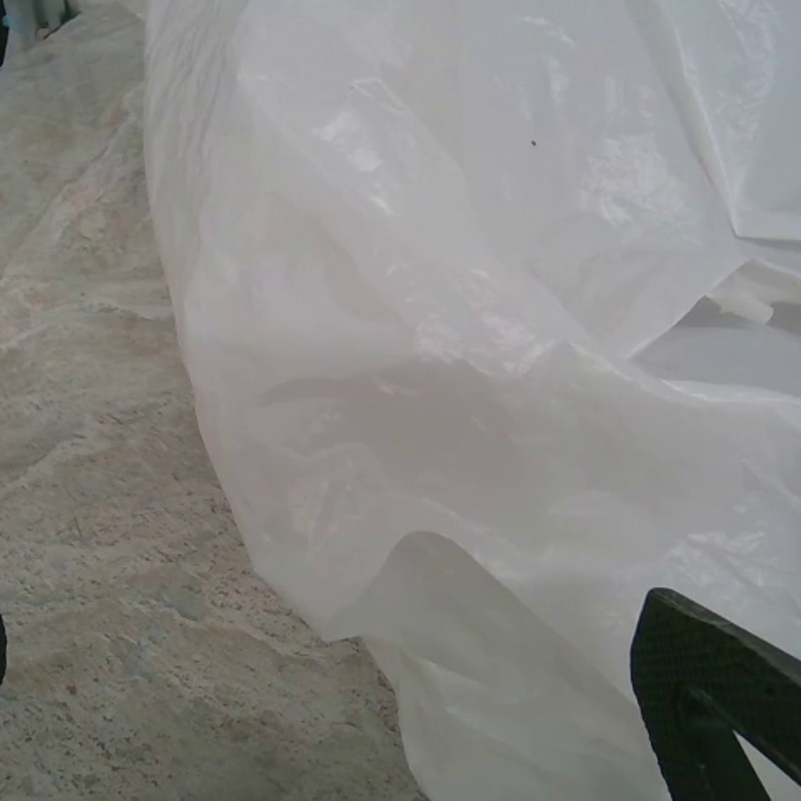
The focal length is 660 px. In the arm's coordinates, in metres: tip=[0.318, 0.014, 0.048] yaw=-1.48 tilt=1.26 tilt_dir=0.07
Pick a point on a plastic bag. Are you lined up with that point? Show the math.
Plastic bag: at (453, 449)
Where the gripper would land if lowered vertically: (301, 734)
Error right in the image ~ 0.021 m
Error up in the image ~ 0.026 m
Image right, in the arm's axes = (cos(yaw), sin(yaw)) = (cos(-1.48), sin(-1.48)) = (0.091, -0.996)
Image up, in the arm's axes = (-sin(yaw), cos(yaw)) = (0.996, 0.091)
Move = error right * image right + error up * image up = 0.021 * (0.091, -0.996) + 0.026 * (0.996, 0.091) = (0.028, -0.019) m
Goal = tip + move = (0.318, 0.014) + (0.028, -0.019) = (0.346, -0.005) m
Length of the move = sqrt(0.028**2 + (-0.019)**2) = 0.034 m
Lined up (within 0.02 m)? 0.034 >= 0.02, so no
